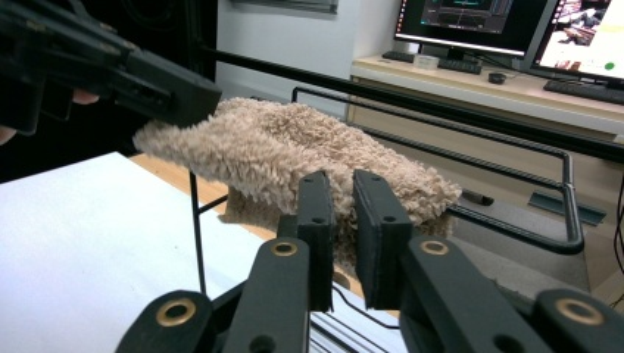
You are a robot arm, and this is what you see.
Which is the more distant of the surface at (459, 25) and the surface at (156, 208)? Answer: surface at (459, 25)
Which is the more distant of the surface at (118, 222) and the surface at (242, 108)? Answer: surface at (118, 222)
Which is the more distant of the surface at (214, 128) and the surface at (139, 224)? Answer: surface at (139, 224)
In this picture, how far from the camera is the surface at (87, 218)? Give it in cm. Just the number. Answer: 49.4
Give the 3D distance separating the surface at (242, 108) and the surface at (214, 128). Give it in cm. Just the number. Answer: 2.4
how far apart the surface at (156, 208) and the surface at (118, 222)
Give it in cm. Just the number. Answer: 6.1
